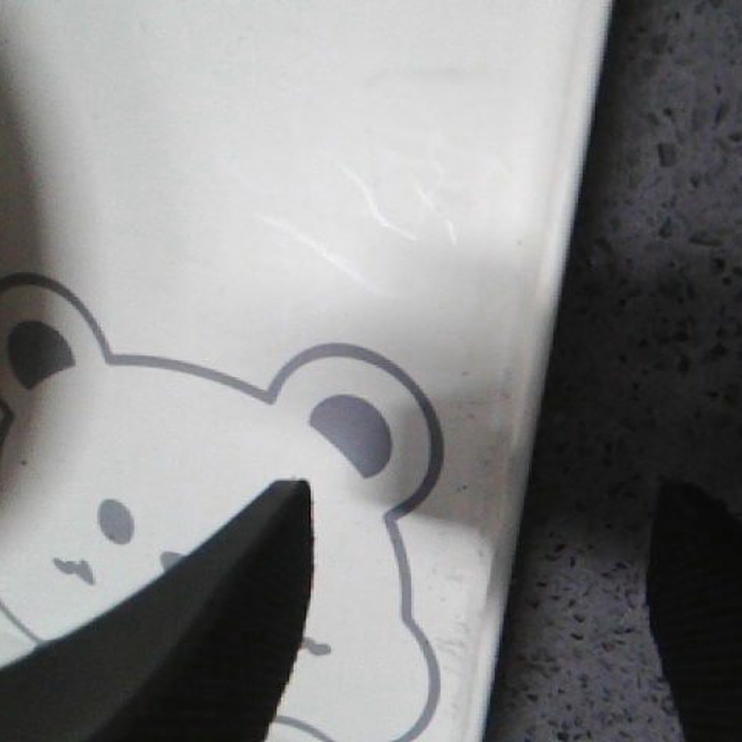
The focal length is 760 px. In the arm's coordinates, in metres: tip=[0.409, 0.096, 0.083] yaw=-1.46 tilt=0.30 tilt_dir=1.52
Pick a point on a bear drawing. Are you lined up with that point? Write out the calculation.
Bear drawing: at (226, 466)
Going straight down, the gripper lands at: (509, 500)
Gap right in the picture ≈ -0.060 m
Gap up in the picture ≈ -0.006 m (measured parallel to the ground, though from here the point appears above the landing spot)
Picture right, in the arm's axes = (cos(yaw), sin(yaw)) = (cos(-1.46), sin(-1.46)) = (0.111, -0.994)
Picture up, in the arm's axes = (-sin(yaw), cos(yaw)) = (0.994, 0.111)
Move = gap right × picture right + gap up × picture up = -0.060 × (0.111, -0.994) + (-0.006) × (0.994, 0.111) = (-0.013, 0.059) m
New position = tip + move = (0.409, 0.096) + (-0.013, 0.059) = (0.396, 0.155) m
Distance to move = √((-0.013)² + 0.059²) = 0.060 m
Lined up (within 0.02 m)? 0.060 ≥ 0.02, so no
